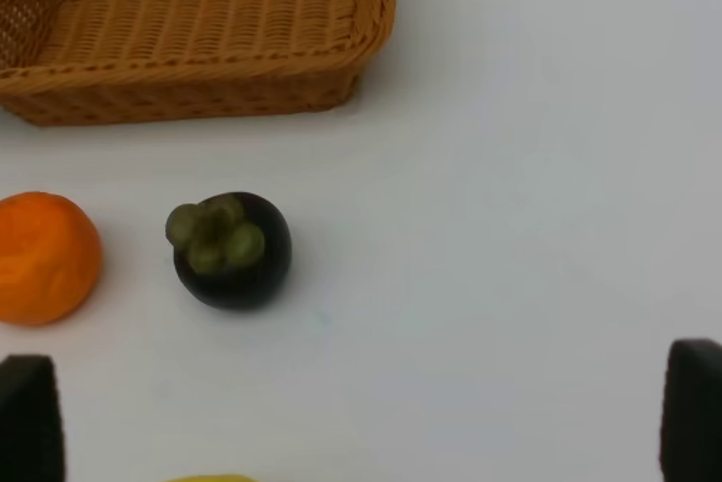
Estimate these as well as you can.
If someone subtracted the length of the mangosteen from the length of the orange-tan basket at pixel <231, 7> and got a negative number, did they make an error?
yes
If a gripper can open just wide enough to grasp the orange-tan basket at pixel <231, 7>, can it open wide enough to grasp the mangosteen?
yes
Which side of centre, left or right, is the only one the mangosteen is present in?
left
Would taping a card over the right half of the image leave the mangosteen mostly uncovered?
yes
